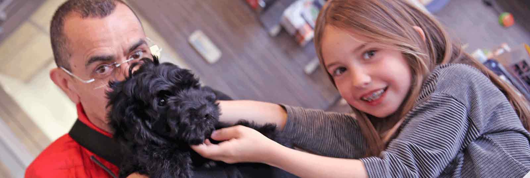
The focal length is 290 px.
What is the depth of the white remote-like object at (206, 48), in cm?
240.2
